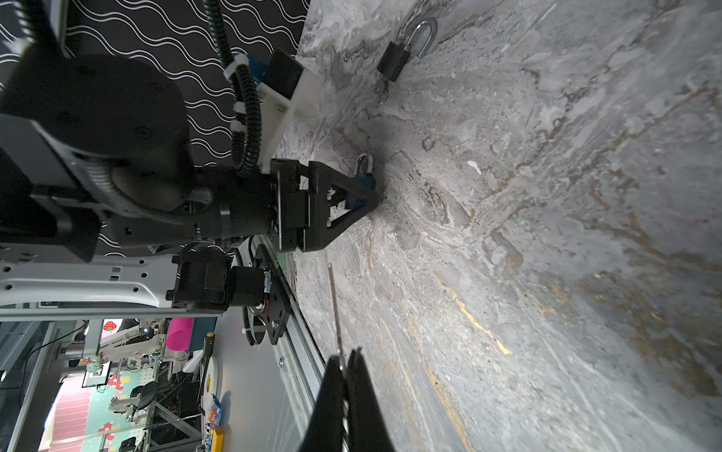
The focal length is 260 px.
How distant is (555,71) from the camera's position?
161mm

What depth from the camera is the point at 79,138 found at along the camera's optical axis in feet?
0.340

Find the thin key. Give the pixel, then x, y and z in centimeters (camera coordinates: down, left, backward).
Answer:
(335, 309), at (8.9, 3.1, -30.3)

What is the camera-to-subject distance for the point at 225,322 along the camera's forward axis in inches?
26.50

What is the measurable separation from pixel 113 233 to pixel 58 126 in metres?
0.080

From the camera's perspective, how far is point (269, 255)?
0.500 metres

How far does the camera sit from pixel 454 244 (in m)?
0.197

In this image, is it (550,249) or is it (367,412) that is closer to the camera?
(367,412)

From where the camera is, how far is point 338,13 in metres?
0.414

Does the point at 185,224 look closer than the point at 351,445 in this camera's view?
No

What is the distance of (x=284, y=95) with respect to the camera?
0.206 m

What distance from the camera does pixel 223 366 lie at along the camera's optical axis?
0.627 metres

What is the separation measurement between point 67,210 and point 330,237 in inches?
6.47

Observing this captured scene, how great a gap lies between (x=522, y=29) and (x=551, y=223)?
4.89 inches

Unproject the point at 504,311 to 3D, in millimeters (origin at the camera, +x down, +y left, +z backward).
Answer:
(48, -86, -164)

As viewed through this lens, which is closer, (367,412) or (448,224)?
(367,412)

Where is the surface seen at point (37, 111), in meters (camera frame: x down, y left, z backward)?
(-0.044, 0.135, -0.100)
